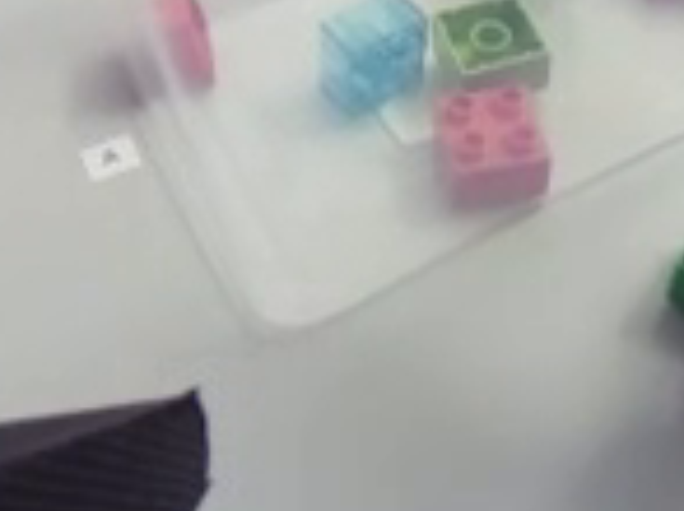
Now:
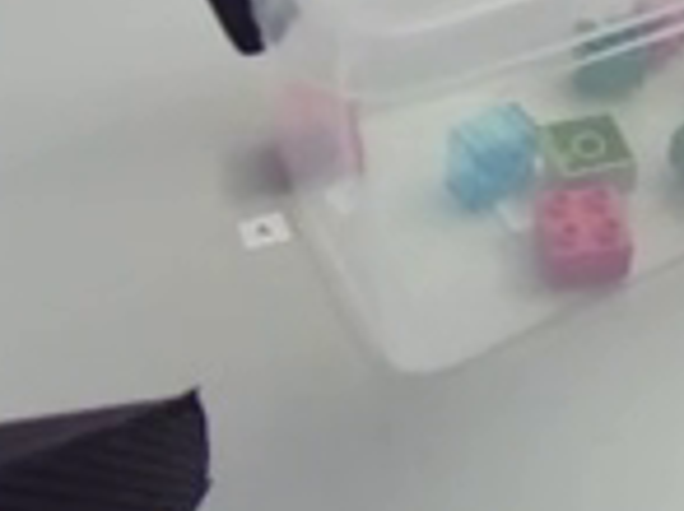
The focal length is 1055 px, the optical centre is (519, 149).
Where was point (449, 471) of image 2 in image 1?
[335, 447]
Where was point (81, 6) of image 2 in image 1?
out of view
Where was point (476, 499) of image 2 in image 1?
[370, 481]
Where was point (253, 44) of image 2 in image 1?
out of view
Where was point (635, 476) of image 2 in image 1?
[561, 442]
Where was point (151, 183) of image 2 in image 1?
out of view
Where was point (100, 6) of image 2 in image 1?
out of view
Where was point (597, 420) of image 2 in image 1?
[513, 374]
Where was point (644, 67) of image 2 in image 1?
out of view
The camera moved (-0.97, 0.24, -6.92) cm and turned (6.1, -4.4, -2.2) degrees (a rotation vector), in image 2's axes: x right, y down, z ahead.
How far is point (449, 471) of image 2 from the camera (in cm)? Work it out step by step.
Match in image 1: (335, 447)
Lens distortion: too large to triangulate
Depth ≈ 34.5 cm
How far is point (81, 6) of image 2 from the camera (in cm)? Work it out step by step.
Match in image 1: out of view, so can't triangulate
Depth ≈ 51.7 cm
